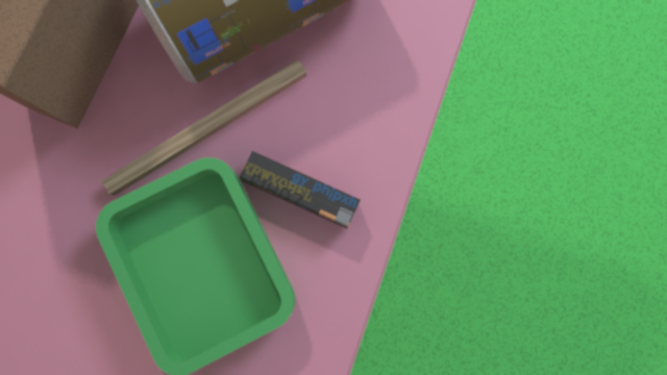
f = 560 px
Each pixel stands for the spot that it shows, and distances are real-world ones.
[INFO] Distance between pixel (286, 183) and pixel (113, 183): 9.5 centimeters
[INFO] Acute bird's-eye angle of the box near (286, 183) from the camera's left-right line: 24 degrees
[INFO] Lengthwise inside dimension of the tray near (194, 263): 8.3 centimeters
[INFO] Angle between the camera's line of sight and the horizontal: 82 degrees
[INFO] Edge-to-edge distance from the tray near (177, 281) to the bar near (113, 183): 0.8 centimeters
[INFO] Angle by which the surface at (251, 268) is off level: 0 degrees
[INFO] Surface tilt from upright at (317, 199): 90 degrees
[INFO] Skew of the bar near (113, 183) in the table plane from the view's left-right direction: 33 degrees
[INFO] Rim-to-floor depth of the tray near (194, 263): 1.5 centimeters
